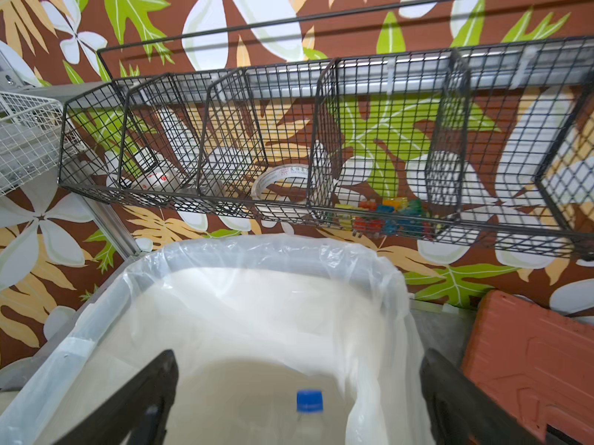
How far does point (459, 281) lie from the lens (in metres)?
0.450

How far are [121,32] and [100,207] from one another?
0.431 m

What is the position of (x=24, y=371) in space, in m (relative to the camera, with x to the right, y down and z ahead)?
(-0.538, 0.275, 0.492)

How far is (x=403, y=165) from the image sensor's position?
34.8 cm

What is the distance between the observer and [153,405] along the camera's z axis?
0.265ft

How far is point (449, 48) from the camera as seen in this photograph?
0.231 meters

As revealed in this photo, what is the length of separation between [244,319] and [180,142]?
323mm

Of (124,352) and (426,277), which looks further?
(426,277)

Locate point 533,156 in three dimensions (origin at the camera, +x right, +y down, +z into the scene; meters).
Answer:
(0.277, -0.073, 0.293)

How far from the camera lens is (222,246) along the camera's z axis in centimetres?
23.1

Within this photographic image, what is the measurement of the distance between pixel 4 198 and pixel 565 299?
3.339ft

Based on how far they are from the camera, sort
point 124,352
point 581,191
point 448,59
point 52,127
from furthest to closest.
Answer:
point 52,127 → point 581,191 → point 448,59 → point 124,352

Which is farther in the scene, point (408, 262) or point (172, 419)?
point (408, 262)

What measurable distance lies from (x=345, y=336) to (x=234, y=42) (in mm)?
341

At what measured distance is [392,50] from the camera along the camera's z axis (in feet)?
0.886

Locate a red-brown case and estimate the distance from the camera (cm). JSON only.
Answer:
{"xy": [558, 365], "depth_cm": 33.4}

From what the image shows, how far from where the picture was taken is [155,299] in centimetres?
23.8

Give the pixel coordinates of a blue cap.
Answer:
(307, 399)

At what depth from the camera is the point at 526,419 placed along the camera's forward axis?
0.299 m
